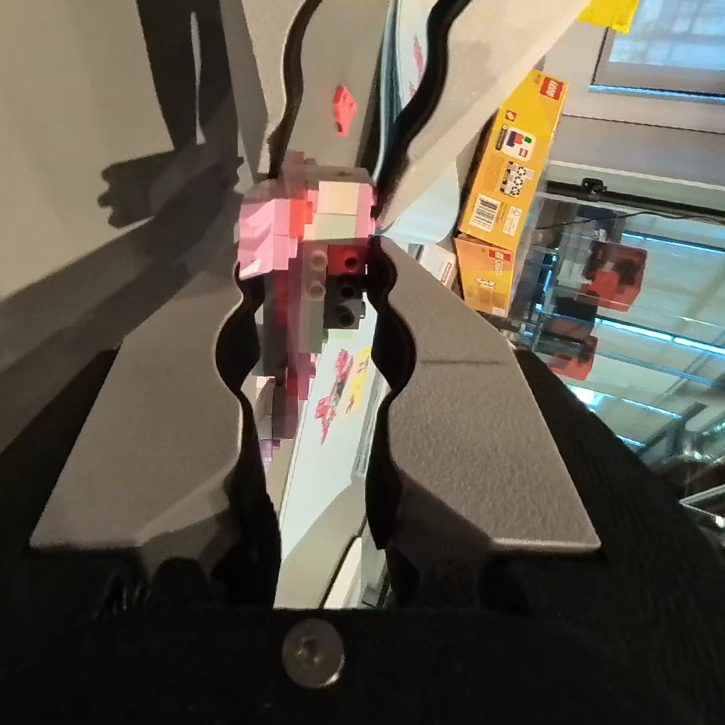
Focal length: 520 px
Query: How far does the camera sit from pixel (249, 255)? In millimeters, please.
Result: It's about 103 mm away.
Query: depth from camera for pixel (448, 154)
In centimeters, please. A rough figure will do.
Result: Roughly 11 cm from the viewpoint.
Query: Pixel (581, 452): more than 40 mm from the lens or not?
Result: yes
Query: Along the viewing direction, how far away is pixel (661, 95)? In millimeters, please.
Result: 3051 mm or so.
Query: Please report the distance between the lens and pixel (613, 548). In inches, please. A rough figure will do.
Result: Close to 3 in.
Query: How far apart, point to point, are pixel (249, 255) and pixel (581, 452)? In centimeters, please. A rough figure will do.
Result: Close to 7 cm.
